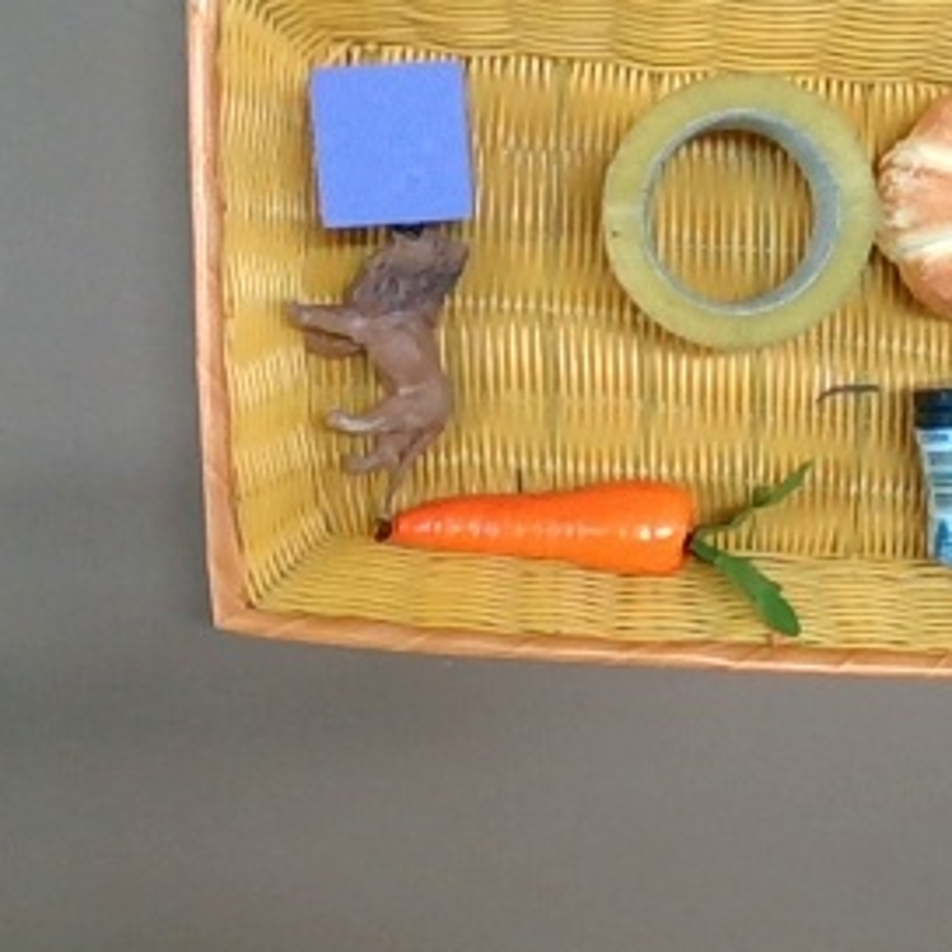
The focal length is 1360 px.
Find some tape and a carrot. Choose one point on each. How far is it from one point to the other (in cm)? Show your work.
Tape: at (764, 106), depth ≈ 54.1 cm
Carrot: at (624, 526), depth ≈ 58.6 cm
Difference across the image ≈ 17.7 cm
Depth difference = 58.6 - 54.1 = 4.5 cm
Straight-line distance = √(difference across the image² + depth difference²) = √(17.7² + 4.5²) = 18.3 cm
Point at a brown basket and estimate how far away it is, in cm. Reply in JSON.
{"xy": [572, 29], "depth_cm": 56.2}
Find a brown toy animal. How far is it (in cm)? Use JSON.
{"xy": [393, 309], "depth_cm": 57.4}
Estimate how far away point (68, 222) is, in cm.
60.3
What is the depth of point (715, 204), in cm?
59.6
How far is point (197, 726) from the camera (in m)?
0.635
